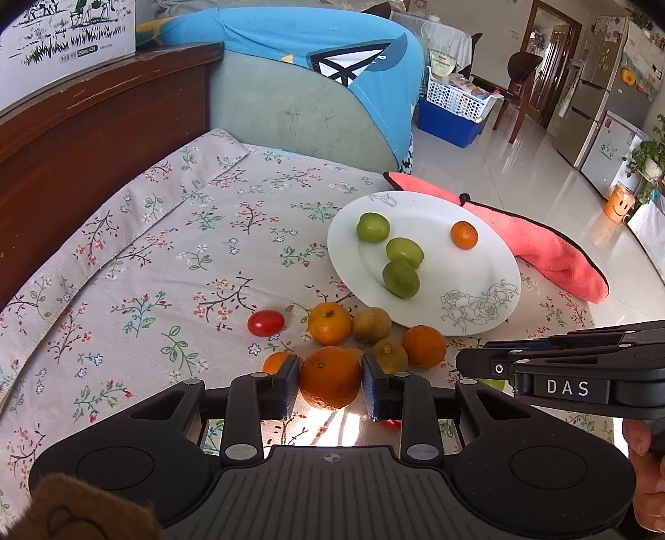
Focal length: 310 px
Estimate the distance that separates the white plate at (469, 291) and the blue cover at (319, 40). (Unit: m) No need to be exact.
0.37
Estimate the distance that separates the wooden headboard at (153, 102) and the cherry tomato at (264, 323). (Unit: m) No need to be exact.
0.31
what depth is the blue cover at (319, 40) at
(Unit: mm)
319
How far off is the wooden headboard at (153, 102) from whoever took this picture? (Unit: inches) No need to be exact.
11
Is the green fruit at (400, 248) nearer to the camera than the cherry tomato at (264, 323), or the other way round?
cherry tomato
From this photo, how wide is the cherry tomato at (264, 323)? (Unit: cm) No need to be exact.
3
